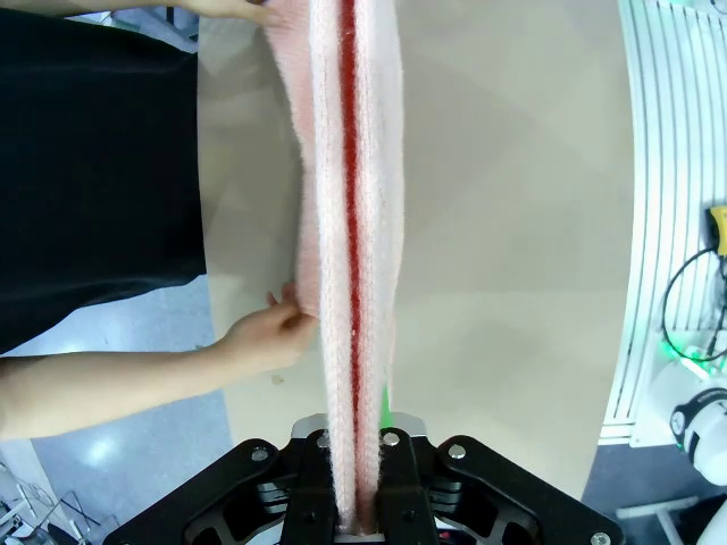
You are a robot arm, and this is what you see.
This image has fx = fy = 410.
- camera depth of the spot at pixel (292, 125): 51.7 centimetres
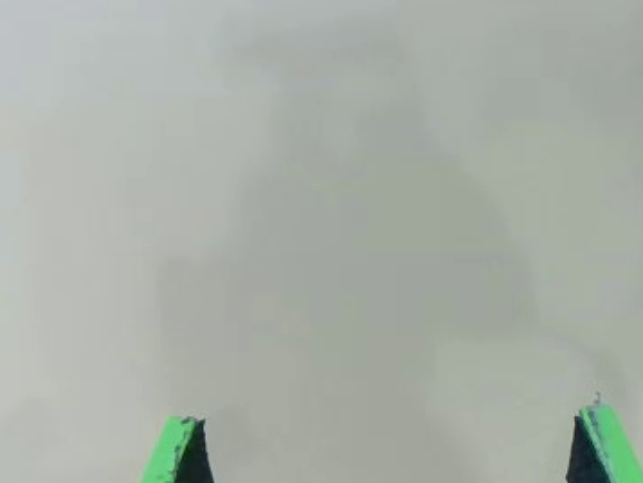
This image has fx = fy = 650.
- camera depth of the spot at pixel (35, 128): 31.7 centimetres
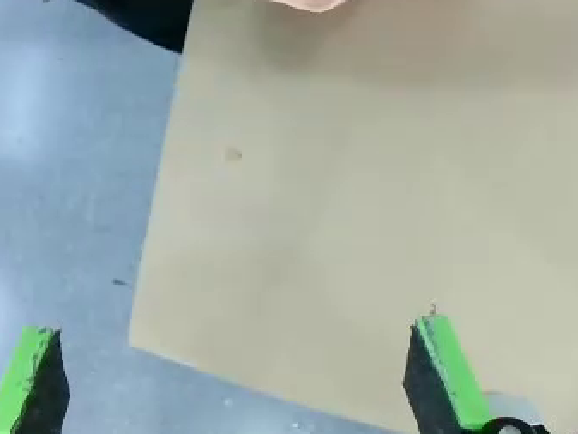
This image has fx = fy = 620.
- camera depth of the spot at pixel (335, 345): 66.0 centimetres
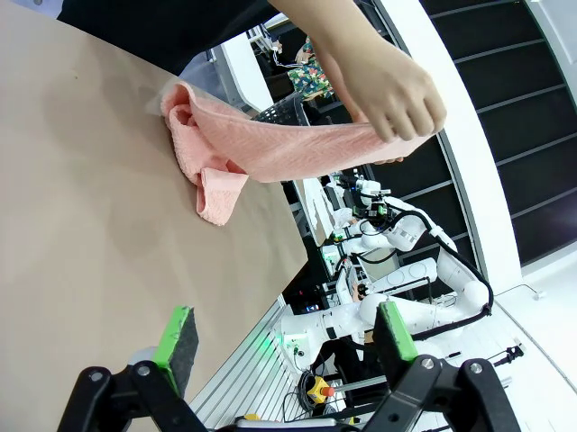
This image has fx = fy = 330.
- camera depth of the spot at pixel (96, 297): 31.8 centimetres
